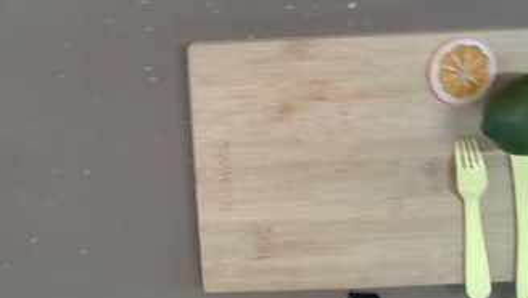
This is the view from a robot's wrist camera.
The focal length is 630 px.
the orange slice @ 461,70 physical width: 2 in
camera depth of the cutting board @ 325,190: 22 in
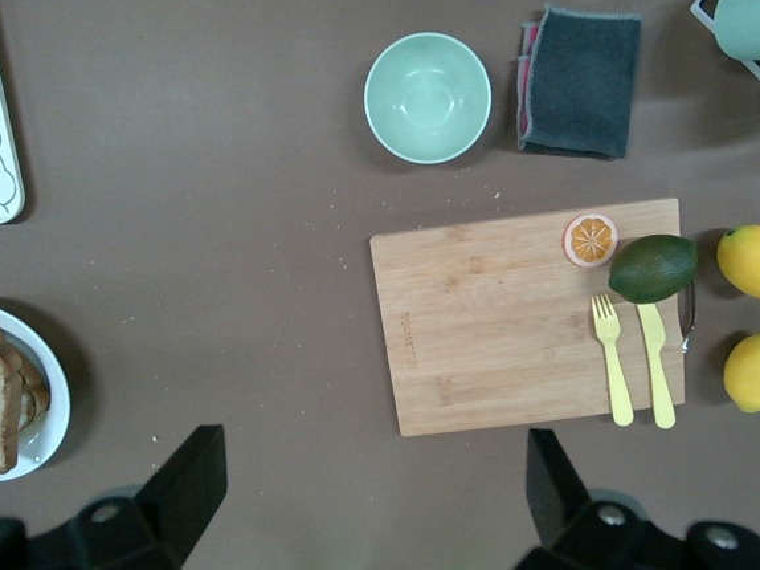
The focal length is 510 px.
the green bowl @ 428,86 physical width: 5 in
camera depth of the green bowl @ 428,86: 20 in
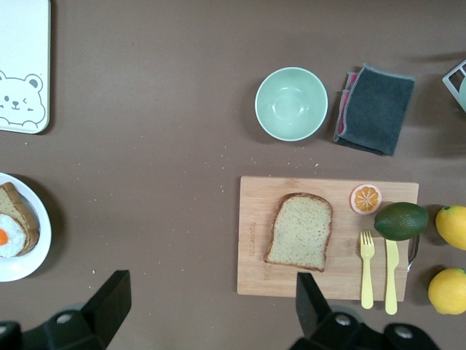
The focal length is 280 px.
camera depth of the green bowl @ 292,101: 20 in
